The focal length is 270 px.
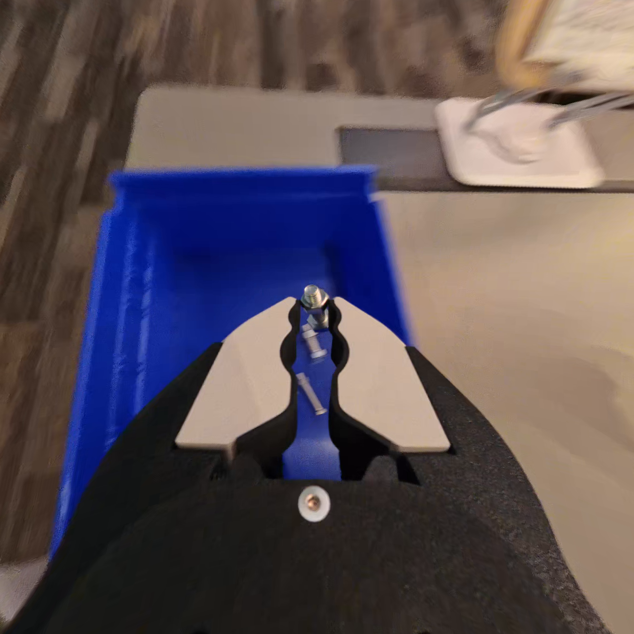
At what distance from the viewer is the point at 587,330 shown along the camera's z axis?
0.320m

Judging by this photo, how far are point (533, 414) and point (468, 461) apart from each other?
30.4 centimetres

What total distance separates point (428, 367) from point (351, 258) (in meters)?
0.207

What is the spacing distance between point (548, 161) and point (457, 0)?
99.83 inches

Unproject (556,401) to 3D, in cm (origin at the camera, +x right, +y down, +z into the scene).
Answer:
(26.0, 9.1, 28.9)

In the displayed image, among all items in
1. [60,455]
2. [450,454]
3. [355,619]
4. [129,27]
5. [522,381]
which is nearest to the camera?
[355,619]

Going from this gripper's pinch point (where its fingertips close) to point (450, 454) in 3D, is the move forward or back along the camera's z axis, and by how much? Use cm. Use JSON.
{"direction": "back", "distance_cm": 8.2}

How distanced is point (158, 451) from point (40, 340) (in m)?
1.283

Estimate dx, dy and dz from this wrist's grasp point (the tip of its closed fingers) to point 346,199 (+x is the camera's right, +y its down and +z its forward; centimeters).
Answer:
(2.9, -10.5, 11.0)

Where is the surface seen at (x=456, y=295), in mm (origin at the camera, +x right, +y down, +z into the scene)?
(168, -26, 319)

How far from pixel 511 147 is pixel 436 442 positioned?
496mm

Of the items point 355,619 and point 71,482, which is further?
point 71,482

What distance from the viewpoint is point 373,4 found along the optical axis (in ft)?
5.784

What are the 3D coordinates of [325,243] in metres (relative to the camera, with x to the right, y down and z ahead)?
(0.010, -0.086, 0.314)

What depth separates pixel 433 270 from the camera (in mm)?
326

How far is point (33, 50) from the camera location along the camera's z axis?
1388 millimetres

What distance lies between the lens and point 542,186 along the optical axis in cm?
37.9

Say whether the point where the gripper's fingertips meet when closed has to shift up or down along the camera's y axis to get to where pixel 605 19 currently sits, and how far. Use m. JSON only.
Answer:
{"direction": "up", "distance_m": 0.236}

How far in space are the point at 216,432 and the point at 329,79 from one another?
1.972 m

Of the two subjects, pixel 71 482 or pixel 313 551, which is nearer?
pixel 313 551

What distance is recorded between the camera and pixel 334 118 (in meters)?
0.390

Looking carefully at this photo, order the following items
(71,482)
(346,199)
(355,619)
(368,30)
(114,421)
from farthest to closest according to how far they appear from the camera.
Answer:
1. (368,30)
2. (346,199)
3. (114,421)
4. (71,482)
5. (355,619)

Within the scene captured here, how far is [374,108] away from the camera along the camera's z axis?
0.404m

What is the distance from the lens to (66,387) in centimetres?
89.6

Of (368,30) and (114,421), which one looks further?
(368,30)

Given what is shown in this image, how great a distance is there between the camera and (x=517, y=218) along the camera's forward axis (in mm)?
363

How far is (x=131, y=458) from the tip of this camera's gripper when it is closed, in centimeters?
10.2
